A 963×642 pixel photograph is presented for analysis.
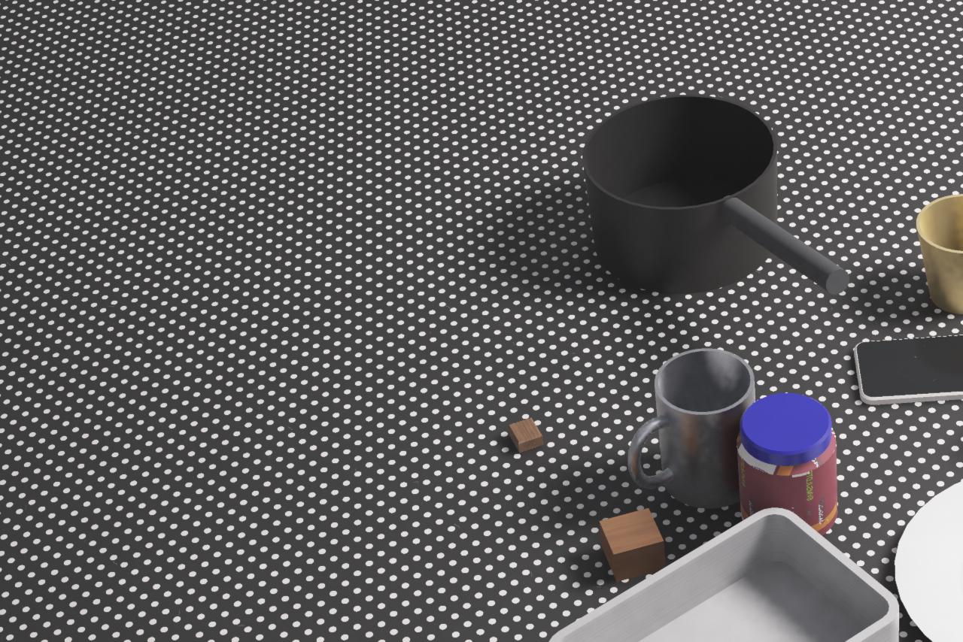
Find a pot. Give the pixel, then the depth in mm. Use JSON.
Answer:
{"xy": [686, 172], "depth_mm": 2096}

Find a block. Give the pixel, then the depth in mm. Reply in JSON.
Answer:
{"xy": [525, 434], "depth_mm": 1848}

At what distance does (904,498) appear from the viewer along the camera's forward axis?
5.777ft

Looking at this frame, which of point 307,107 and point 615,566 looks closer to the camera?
point 615,566

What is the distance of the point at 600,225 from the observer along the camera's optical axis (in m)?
1.986

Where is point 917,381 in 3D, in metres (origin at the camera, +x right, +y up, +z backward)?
(0.355, -0.049, -1.849)

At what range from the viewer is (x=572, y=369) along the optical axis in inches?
75.65

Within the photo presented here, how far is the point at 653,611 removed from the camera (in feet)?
5.470

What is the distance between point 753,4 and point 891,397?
62.0 centimetres

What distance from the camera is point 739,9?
2.318 meters

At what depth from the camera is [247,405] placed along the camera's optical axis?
1.934 meters

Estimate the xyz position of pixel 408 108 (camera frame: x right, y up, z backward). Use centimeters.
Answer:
(-7.3, 21.1, -225.0)

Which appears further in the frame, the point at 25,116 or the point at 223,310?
the point at 25,116

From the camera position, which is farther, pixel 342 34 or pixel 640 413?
pixel 342 34

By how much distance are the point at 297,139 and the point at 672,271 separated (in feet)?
1.498

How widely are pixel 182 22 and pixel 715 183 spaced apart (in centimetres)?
65.8

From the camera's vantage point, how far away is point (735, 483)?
5.789 feet

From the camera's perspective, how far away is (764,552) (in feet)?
5.616

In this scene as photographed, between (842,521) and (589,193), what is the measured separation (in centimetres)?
40.0
